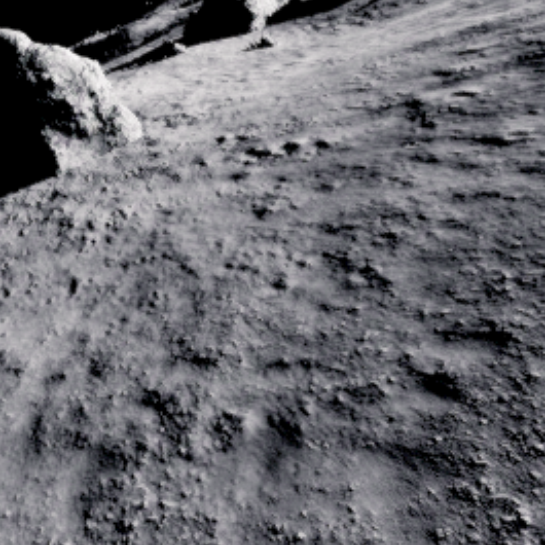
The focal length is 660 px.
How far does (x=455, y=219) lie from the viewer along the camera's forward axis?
39.3ft

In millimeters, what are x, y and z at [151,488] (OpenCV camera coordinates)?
(-1578, 2683, 8371)

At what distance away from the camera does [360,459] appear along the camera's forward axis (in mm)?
7835

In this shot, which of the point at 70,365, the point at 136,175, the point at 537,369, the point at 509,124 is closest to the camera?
the point at 537,369

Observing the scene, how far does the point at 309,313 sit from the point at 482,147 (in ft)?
19.5

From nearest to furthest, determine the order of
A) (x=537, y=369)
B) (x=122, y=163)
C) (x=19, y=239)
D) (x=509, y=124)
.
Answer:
(x=537, y=369), (x=509, y=124), (x=19, y=239), (x=122, y=163)

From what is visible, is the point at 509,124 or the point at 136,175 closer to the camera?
the point at 509,124

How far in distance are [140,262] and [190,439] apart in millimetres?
6513

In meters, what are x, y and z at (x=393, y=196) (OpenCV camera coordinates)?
(2.27, -1.56, 13.62)

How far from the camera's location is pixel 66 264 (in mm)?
15806

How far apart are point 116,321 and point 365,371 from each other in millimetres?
5395

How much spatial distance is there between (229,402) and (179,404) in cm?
79

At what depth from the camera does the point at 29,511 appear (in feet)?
28.2

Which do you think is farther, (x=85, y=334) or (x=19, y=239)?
(x=19, y=239)

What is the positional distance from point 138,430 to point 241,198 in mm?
8091

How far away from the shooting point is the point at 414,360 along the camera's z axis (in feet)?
29.6

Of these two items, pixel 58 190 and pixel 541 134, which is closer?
pixel 541 134

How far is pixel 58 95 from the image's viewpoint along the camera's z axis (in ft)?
75.7

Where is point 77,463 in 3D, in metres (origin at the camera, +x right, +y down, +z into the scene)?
(-2.79, 2.67, 9.17)

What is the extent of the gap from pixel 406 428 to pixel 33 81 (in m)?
19.7

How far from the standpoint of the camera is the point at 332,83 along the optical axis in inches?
974

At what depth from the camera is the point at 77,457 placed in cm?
928

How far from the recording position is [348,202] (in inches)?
556
